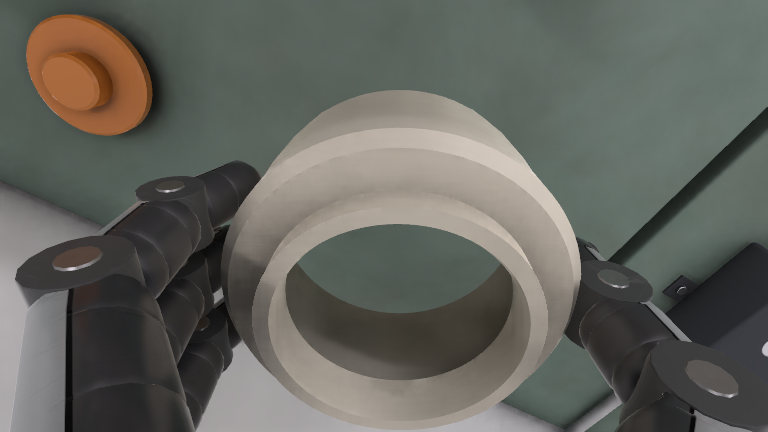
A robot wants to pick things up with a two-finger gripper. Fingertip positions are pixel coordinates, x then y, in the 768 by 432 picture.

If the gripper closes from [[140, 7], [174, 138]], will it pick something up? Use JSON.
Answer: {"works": false, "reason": "slips"}

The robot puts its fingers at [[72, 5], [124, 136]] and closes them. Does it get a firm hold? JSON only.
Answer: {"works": true}

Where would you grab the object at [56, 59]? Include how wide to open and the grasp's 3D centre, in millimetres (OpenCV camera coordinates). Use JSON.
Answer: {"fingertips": [[66, 6], [131, 135]], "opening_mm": 90, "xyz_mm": [-204, -101, 282]}

